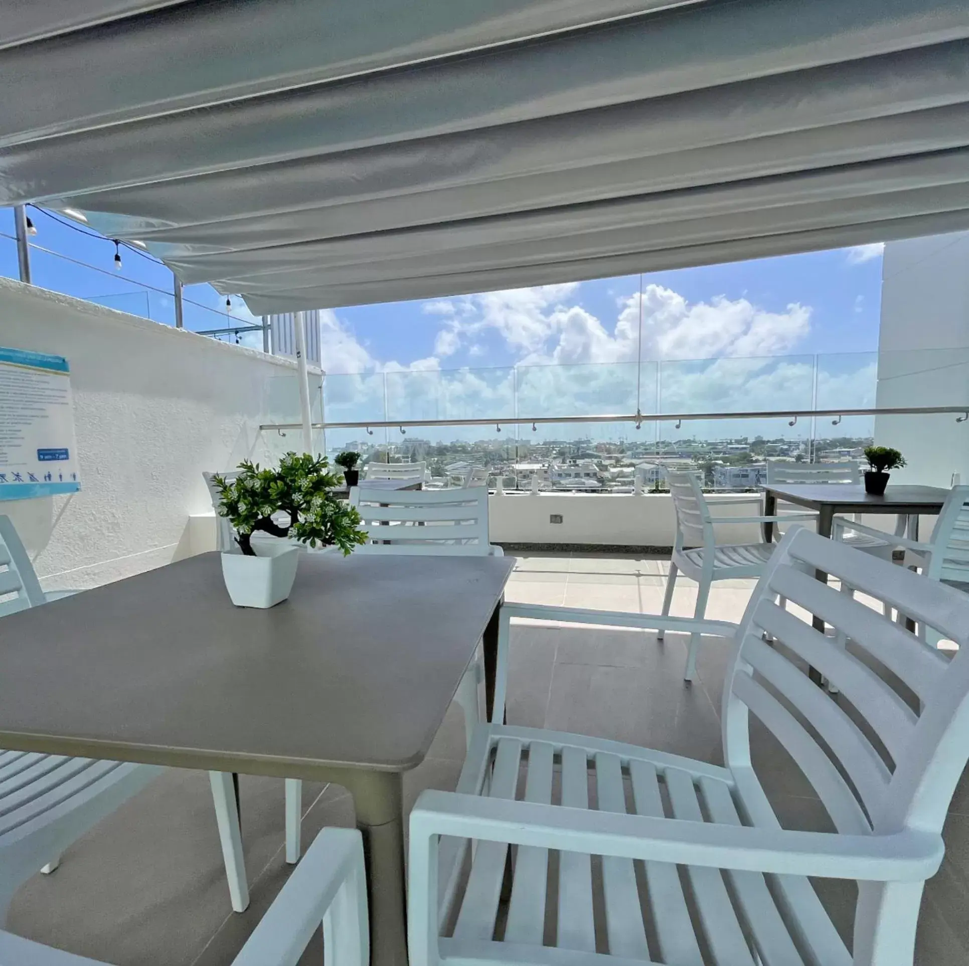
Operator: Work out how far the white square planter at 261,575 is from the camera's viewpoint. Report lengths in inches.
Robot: 41.3 inches.
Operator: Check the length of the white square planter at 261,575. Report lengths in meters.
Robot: 0.136 meters.
